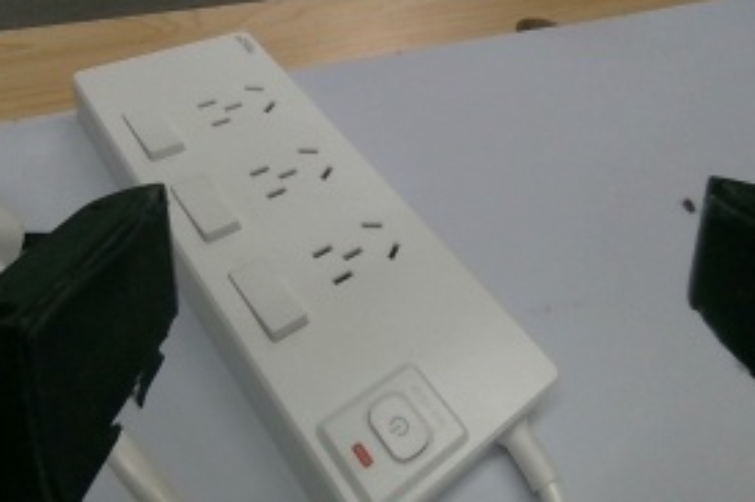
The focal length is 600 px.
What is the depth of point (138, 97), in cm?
25.1
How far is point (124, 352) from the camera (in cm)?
7.6
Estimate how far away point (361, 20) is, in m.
0.406
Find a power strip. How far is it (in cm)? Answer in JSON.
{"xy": [388, 368], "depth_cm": 19.0}
